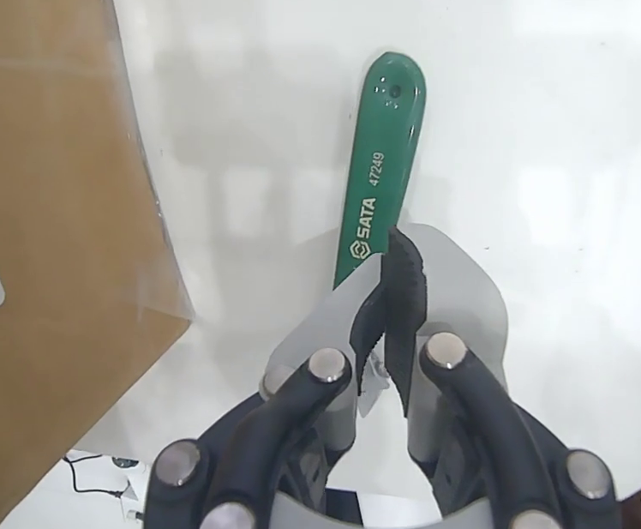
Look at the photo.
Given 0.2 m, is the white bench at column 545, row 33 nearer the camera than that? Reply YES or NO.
YES

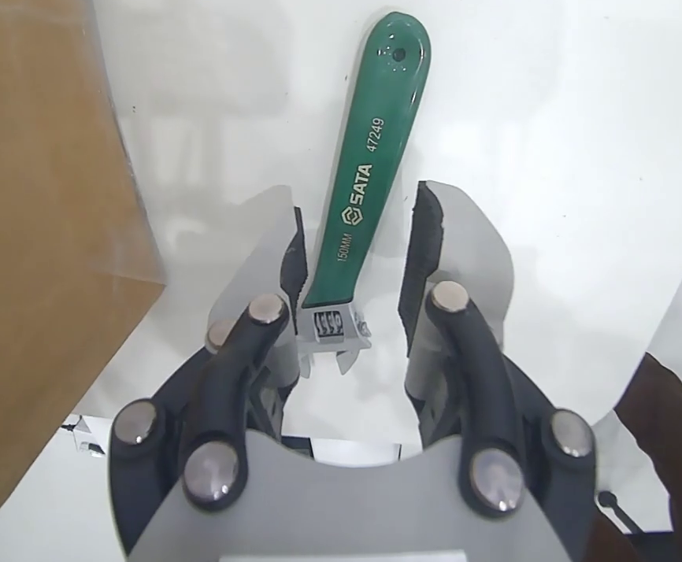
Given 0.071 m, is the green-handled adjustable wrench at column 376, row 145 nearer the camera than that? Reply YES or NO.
NO

